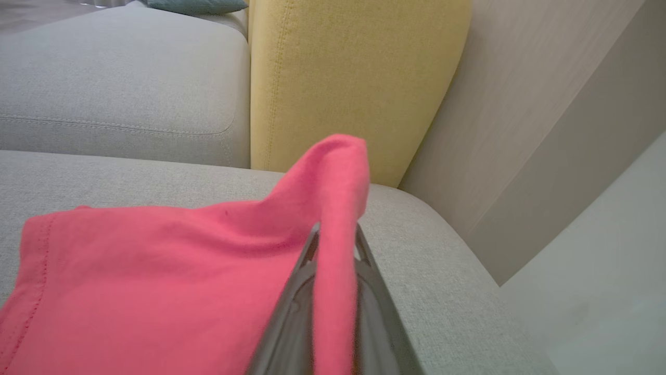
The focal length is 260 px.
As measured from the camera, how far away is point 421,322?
214mm

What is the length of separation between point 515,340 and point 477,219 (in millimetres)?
204

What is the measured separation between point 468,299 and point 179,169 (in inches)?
13.79

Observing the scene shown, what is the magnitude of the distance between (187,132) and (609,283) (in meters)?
0.77

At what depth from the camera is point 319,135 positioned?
41.6 cm

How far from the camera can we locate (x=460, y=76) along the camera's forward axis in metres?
0.43

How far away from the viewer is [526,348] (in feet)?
0.76

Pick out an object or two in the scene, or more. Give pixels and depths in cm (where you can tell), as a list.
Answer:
- folded garment (155, 270)
- yellow backrest (354, 67): 35.8 cm

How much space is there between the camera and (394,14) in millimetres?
328

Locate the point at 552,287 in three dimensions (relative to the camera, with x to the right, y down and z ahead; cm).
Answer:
(44.4, 16.1, 50.3)

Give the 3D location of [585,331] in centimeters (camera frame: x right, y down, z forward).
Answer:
(46.0, 22.5, 44.2)

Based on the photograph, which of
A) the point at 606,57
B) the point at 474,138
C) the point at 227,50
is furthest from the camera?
the point at 227,50

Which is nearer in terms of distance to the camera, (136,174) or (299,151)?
(136,174)

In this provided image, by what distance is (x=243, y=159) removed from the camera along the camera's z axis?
19.93 inches

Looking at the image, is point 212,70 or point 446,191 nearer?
point 446,191

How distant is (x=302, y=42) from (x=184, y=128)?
24.8cm

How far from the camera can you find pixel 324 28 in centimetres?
32.3

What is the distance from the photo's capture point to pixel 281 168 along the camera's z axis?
45.0 centimetres
